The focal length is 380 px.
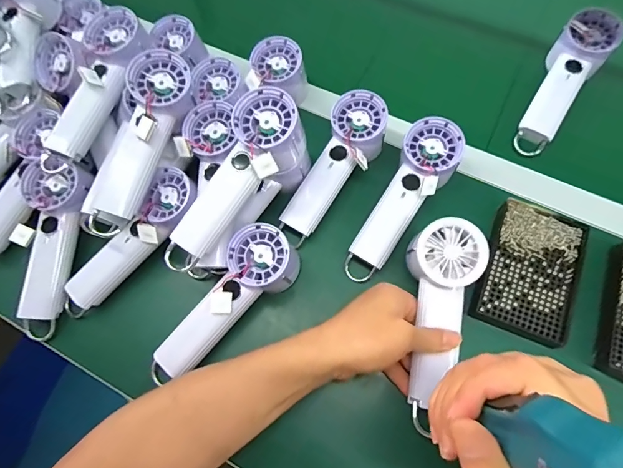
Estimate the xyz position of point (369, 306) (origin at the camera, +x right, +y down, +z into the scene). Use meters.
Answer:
(0.050, 0.062, 0.330)

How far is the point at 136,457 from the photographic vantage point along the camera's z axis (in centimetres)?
30.1

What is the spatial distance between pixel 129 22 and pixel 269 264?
325mm

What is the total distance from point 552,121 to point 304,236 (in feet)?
1.108

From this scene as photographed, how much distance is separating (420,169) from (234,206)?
7.88 inches

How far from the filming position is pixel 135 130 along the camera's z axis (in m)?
0.391

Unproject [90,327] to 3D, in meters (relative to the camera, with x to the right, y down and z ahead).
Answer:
(-0.251, 0.106, 0.433)

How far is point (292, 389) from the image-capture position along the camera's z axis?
0.320 metres

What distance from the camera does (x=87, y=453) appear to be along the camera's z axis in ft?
1.015

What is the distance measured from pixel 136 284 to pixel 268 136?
0.760ft

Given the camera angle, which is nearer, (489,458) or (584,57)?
(489,458)

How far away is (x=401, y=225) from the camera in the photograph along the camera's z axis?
0.415 meters

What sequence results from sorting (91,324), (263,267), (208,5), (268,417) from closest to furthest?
(268,417)
(263,267)
(91,324)
(208,5)

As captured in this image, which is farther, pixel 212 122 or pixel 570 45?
pixel 570 45

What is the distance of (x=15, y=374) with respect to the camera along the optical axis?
800 mm

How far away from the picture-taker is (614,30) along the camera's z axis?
0.473m

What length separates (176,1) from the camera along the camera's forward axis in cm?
112.7

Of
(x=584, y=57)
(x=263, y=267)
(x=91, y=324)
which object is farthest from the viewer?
(x=584, y=57)

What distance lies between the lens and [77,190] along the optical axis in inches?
16.52

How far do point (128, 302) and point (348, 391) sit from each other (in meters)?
0.269

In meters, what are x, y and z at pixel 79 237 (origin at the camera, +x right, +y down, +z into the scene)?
(-0.266, 0.004, 0.440)

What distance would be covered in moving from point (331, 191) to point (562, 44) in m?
0.359

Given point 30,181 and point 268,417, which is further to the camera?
point 30,181
